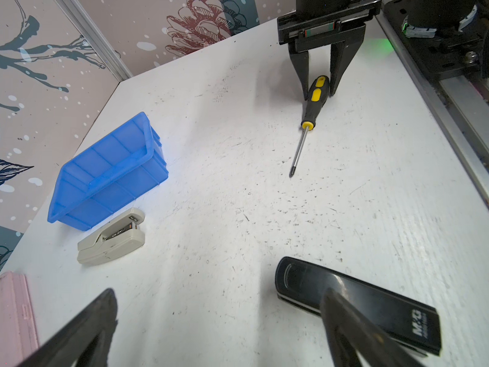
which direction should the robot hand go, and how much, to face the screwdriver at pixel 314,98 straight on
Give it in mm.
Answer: right 139 millimetres and up 53 millimetres
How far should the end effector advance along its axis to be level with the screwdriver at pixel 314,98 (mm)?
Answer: 239 millimetres
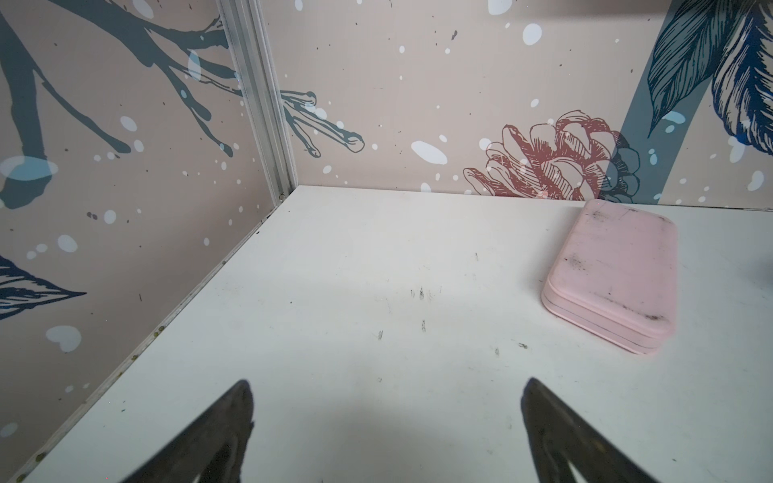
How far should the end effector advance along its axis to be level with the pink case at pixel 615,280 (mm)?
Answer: 135 millimetres
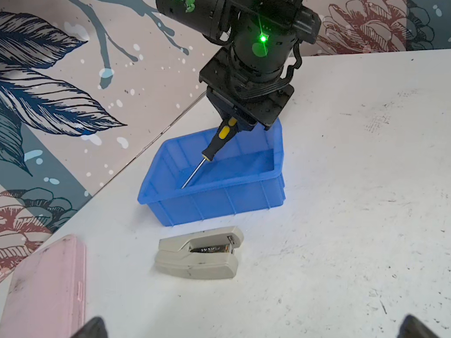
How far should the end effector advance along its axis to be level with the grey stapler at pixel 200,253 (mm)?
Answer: 191 millimetres
